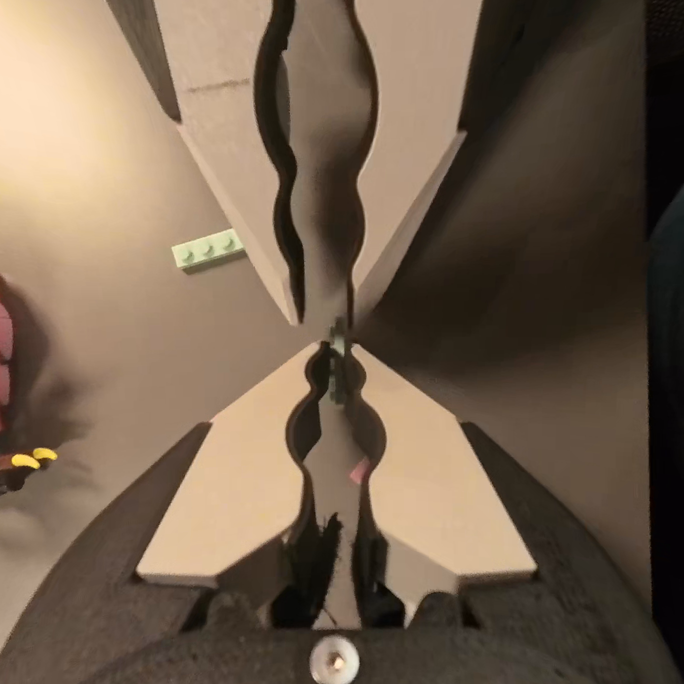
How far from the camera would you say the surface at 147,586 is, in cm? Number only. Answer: 5.8
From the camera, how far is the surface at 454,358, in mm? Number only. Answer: 154
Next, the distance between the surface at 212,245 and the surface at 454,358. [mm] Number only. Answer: 101
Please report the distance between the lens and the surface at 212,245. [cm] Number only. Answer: 15.7
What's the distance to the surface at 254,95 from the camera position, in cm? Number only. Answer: 9.6
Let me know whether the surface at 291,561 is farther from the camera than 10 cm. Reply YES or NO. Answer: NO
